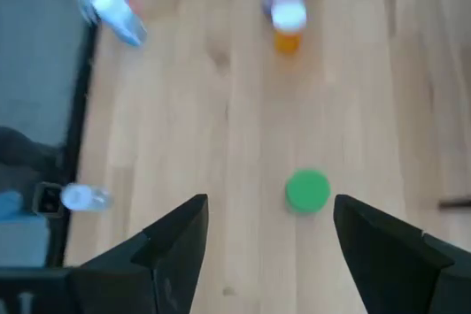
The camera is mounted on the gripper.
Q1. Can I get the width of the white bottle at (86, 198)? (in m)
A1. about 0.032 m

Q2. I need to know which of the green cap at (308, 189) and the white bottle at (86, 198) is farther from the camera.
A2. the white bottle

Q3. the green cap at (308, 189) broader than 0.11 m
A3. no

Q4. Distance, the white bottle at (86, 198) to the orange bottle at (292, 29)? (in m)
A4. about 0.351 m

Q5. What's the end-to-end length of the white bottle at (86, 198)? (in m)
A5. about 0.066 m

